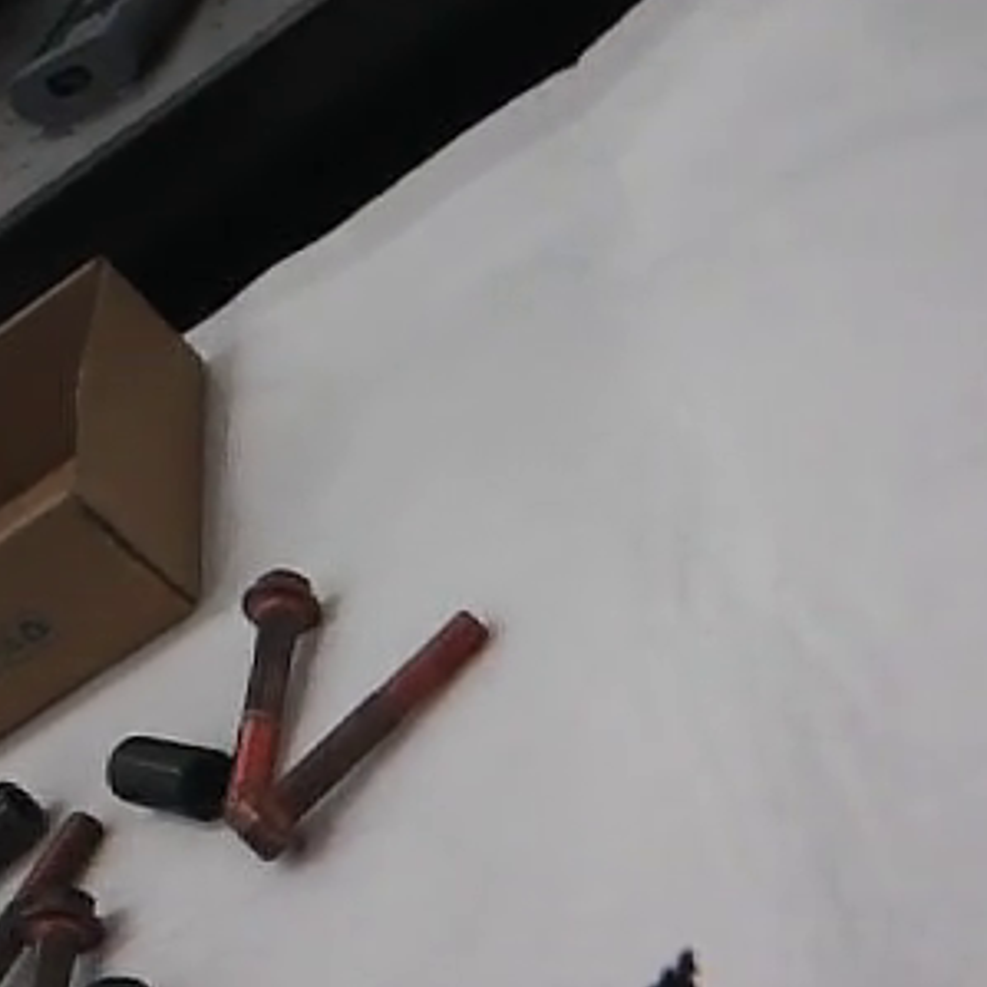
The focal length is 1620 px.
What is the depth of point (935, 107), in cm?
43.5
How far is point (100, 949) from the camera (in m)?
0.405
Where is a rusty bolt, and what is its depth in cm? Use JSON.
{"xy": [282, 609], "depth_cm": 43.4}
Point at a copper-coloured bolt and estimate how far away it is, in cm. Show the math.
Location: (269, 816)
Edges: (248, 842), (474, 616)
Size in pixels = √((474 − 248)² + (842 − 616)²) = 320 px
Real size ≈ 7.5 cm
Distance from the camera = focal length × real size ÷ size in pixels = 1620 × 7.5 ÷ 320 = 38.0 cm
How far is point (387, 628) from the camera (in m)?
0.425
